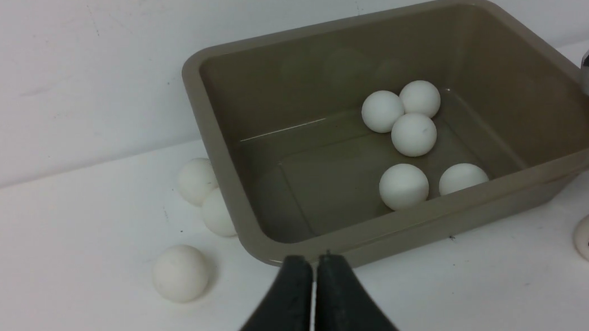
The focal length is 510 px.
**Report the depth value at pixel 393,129. Reply in plain English.**
The distance from the camera to pixel 393,129 comes out to 46.7 cm.

**What distance is there between pixel 94,260 and pixel 278,210? Reply in plain English.**
The distance separating pixel 94,260 and pixel 278,210 is roughly 14.9 cm.

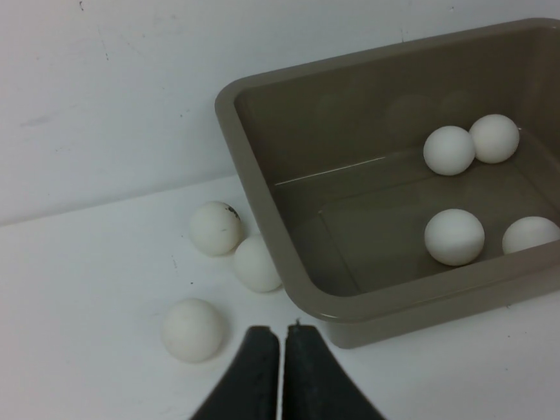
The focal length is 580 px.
**Report the depth value at pixel 398,239. Reply in plain English.**
The distance from the camera to pixel 398,239 comes out to 45.0 cm.

**What distance is there between pixel 398,239 and pixel 315,293? Reply in plain English.**
The distance separating pixel 398,239 and pixel 315,293 is roughly 16.2 cm.

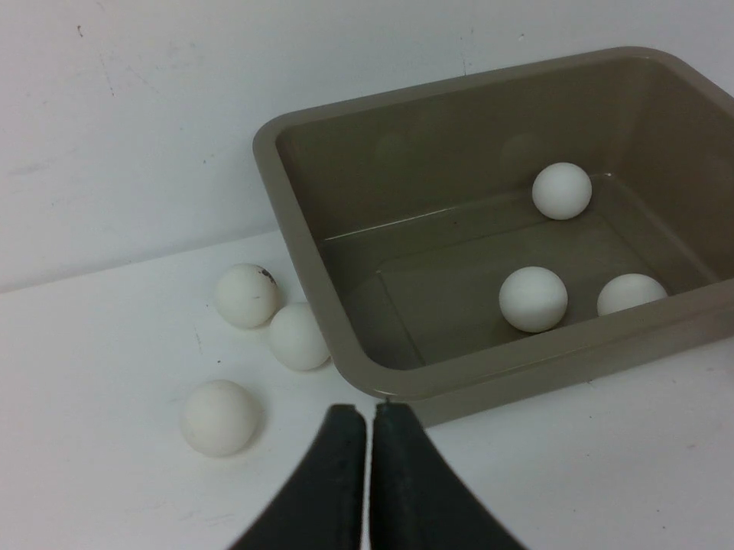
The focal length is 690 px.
**Report the depth value at pixel 30,43. Reply in plain English.**
The distance from the camera to pixel 30,43 comes out to 36.3 cm.

**What distance is there between pixel 316,402 and pixel 329,404? Reply in plain English.**
The distance separating pixel 316,402 and pixel 329,404 is roughly 0.7 cm.

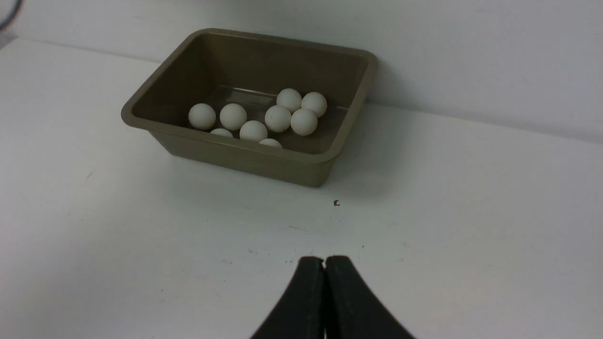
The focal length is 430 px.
**Report the depth value at pixel 173,91. Reply in plain English.**
The distance from the camera to pixel 173,91 comes out to 65.6 cm.

**What distance is there between pixel 439,180 and pixel 40,320? Reply in plain English.**
The distance separating pixel 439,180 and pixel 40,320 is roughly 51.4 cm.

